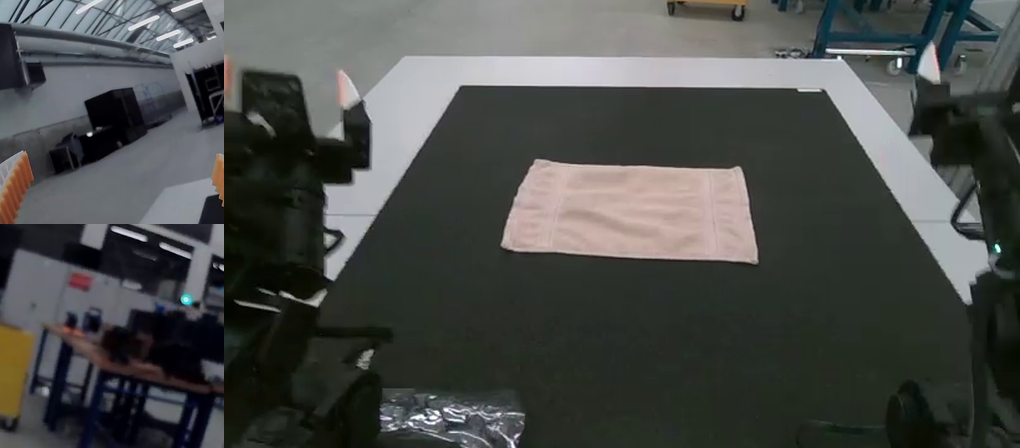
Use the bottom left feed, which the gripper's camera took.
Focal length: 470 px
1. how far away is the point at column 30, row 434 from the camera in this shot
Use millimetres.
3871 mm.
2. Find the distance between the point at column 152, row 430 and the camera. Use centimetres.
471.7 cm.
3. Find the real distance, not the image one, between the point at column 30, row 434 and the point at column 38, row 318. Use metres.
2.718 m.
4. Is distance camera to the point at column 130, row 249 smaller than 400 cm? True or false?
False.
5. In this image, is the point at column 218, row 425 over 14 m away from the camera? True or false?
False.
